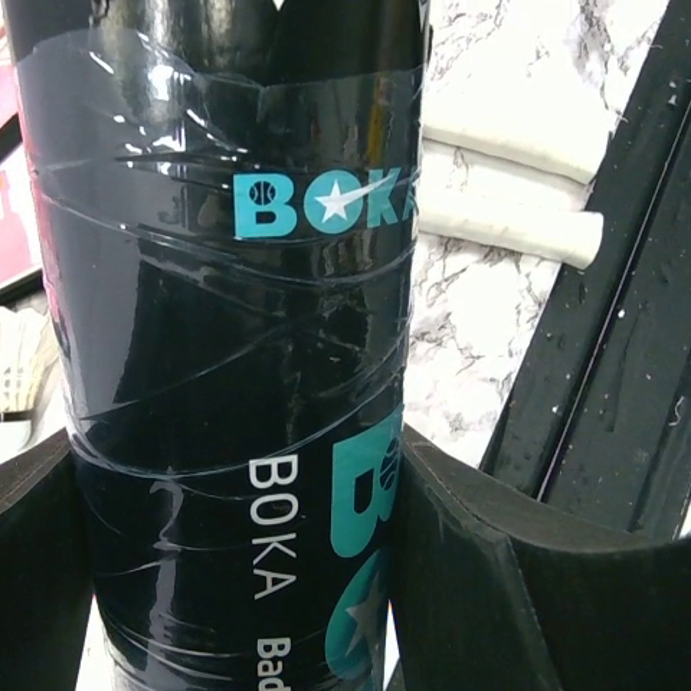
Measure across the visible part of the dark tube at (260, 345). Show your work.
True size ~ 5.7 cm
Endpoints: (59, 345), (406, 345)
Size in pixels = 406 - 59 = 347 px
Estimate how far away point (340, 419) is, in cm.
8.8
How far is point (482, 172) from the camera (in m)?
0.342
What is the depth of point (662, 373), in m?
0.298
